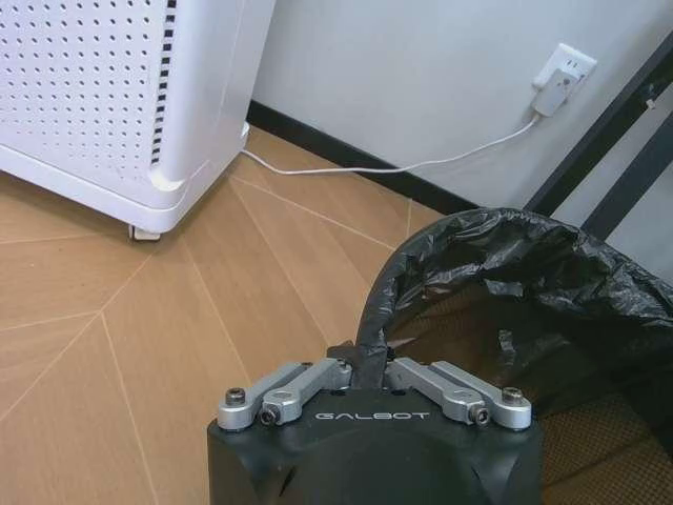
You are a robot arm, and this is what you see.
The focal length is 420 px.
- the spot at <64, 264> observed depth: 55.7 cm
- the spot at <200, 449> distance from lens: 46.0 cm
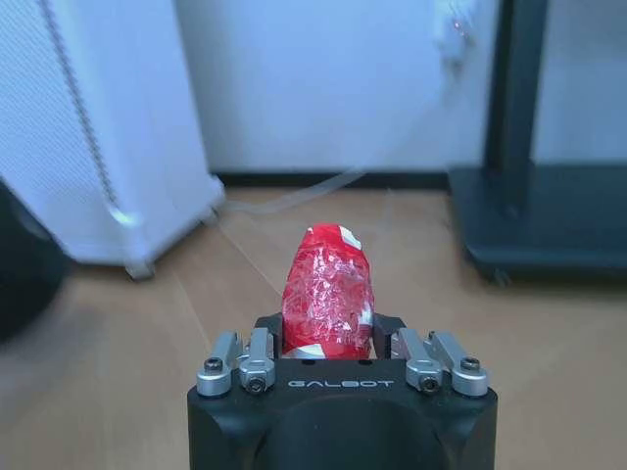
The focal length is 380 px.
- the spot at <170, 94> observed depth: 68.5 cm
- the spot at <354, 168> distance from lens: 101.3 cm
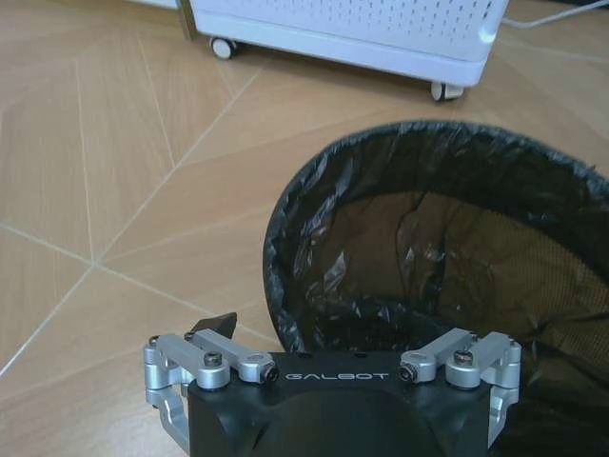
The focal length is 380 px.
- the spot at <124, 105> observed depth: 72.0 cm
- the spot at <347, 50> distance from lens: 66.1 cm
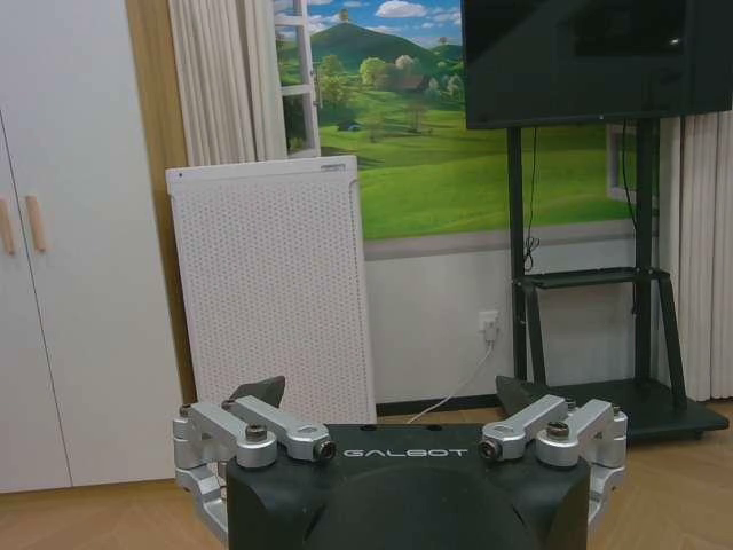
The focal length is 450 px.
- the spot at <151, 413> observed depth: 143.1 cm
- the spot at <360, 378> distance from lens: 140.0 cm
